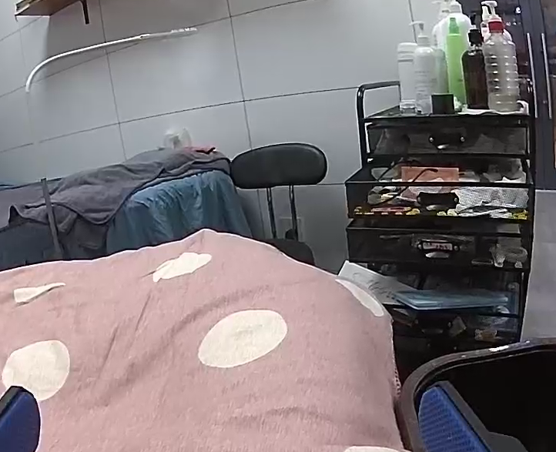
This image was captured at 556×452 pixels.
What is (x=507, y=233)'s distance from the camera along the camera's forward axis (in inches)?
28.18

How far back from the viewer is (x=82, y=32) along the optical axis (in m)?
1.77

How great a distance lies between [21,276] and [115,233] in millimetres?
482

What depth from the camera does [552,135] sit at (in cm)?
376.8

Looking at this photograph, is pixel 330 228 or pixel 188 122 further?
pixel 188 122

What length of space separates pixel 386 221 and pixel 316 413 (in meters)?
0.58

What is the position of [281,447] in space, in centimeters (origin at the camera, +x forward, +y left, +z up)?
(22.2, -0.4, -11.2)

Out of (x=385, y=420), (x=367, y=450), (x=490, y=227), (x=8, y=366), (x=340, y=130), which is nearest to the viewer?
(x=367, y=450)

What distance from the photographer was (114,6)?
166.2cm

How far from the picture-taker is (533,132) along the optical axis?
77.1cm

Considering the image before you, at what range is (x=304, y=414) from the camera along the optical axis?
25.4 cm

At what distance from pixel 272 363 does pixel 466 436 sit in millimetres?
233

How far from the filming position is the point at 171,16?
1572 millimetres

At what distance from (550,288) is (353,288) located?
2.04m

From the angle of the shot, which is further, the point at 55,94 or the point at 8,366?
the point at 55,94

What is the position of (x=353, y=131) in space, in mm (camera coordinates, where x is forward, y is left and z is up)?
(1424, -234, 290)

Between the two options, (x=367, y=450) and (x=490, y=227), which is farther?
(x=490, y=227)

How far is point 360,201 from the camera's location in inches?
33.57

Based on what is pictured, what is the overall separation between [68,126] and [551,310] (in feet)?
7.63

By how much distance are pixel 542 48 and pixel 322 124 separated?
3.36 meters

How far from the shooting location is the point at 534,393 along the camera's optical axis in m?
0.38

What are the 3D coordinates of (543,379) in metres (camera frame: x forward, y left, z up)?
(0.378, -0.253, -0.137)

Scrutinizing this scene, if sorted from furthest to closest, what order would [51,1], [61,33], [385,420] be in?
[61,33]
[51,1]
[385,420]
